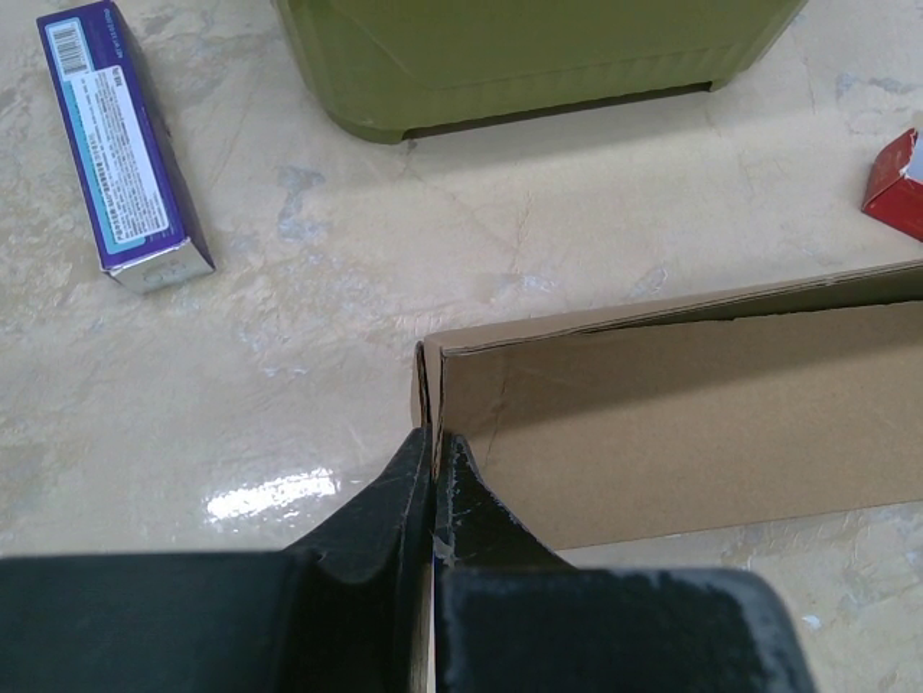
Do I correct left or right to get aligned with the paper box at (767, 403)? right
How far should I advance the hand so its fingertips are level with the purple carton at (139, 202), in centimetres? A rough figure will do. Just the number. 20
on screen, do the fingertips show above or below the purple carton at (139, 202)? below
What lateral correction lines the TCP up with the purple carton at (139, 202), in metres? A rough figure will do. left by 0.18
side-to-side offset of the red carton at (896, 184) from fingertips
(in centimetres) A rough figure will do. right by 29
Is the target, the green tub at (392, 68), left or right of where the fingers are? left
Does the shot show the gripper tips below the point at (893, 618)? no
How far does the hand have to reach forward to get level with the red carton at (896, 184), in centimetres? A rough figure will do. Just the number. 25
